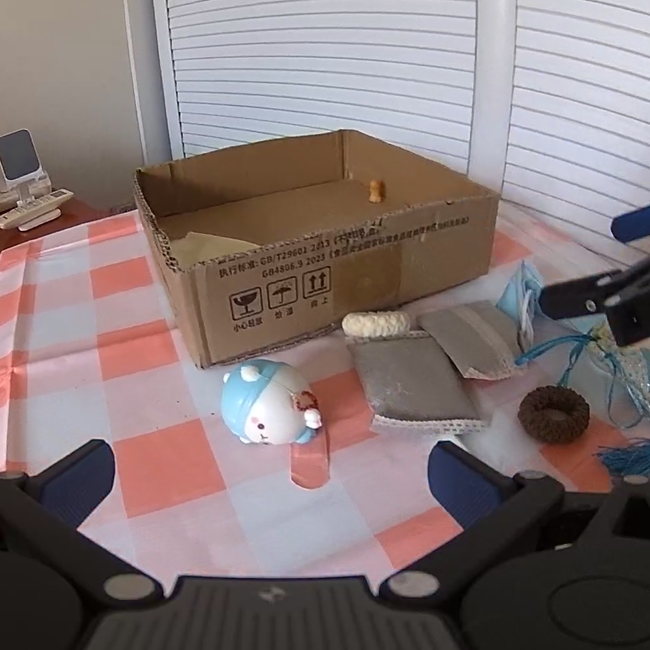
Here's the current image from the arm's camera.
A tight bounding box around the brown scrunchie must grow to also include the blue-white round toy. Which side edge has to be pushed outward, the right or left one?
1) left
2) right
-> 1
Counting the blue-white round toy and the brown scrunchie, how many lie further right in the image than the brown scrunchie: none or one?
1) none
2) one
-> 1
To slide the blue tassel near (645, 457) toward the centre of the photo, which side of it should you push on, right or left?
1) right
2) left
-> 1
